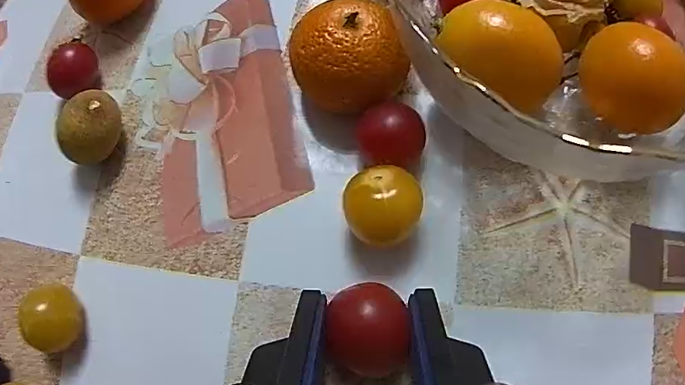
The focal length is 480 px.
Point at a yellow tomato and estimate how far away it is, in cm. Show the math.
Location: (382, 200)
Edge pixels: (342, 206), (422, 206)
Size in pixels = 422 − 342 = 80 px
True size ≈ 2.1 cm
Distance from the camera = focal length × true size ÷ size in pixels = 480 × 2.1 ÷ 80 = 12.6 cm
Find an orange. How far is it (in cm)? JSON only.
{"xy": [633, 70], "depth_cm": 11.4}
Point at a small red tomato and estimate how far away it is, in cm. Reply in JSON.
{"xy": [365, 320], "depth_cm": 11.0}
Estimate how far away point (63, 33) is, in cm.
18.5
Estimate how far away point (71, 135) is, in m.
0.140
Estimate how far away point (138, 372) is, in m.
0.130
